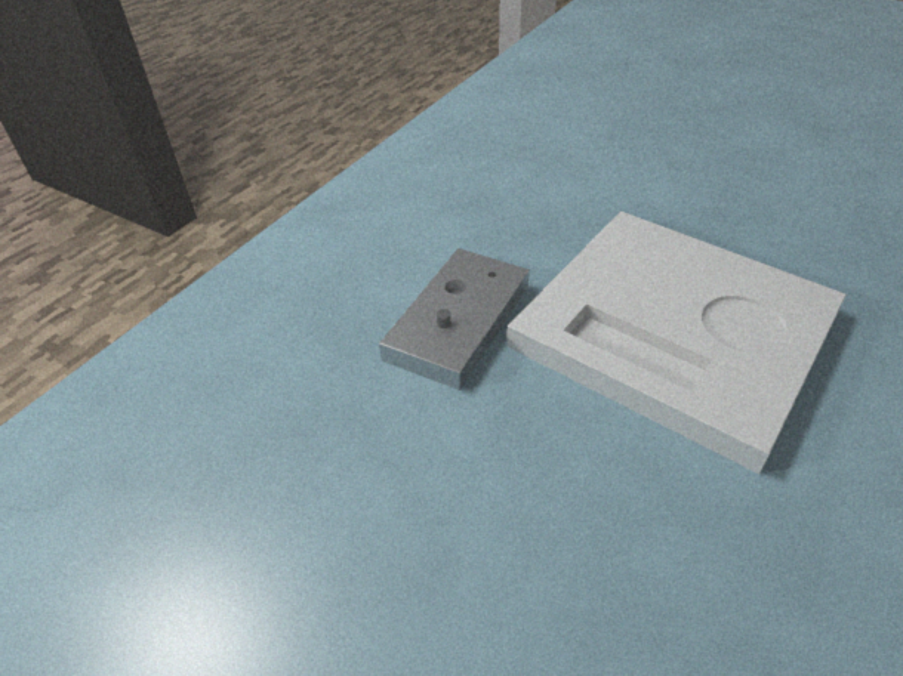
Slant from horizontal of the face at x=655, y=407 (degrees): 89 deg
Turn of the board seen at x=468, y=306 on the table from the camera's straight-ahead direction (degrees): 29 deg
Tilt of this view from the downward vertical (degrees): 45 deg
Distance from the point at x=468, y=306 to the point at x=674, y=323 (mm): 120 mm
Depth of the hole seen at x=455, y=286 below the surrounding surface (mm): 7 mm
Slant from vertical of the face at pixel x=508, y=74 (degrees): 90 deg
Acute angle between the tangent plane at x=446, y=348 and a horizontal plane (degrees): 0 deg
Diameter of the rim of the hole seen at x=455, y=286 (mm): 14 mm
